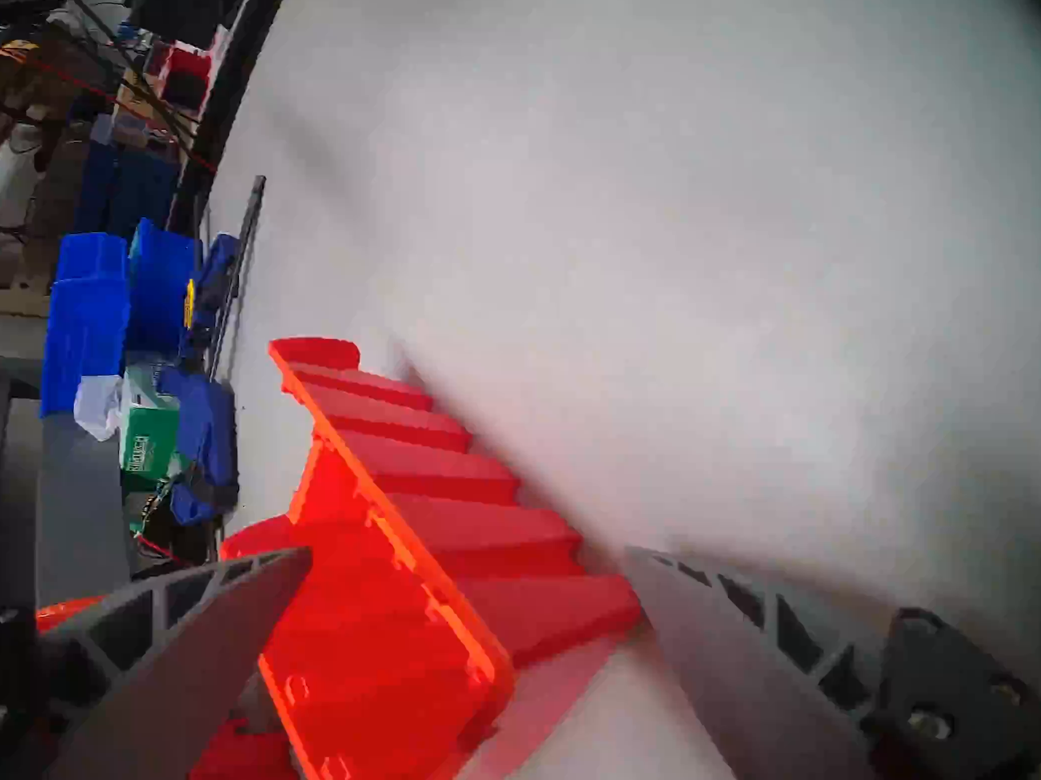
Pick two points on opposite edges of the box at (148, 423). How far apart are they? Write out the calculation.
Physical span ≈ 13.0 cm
Edge pixels: (148, 478), (150, 361)
Span in pixels = √((150 - 148)² + (478 - 361)²) = 117 px
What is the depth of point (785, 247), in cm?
11.9
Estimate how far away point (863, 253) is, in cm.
10.5
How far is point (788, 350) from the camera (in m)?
0.118
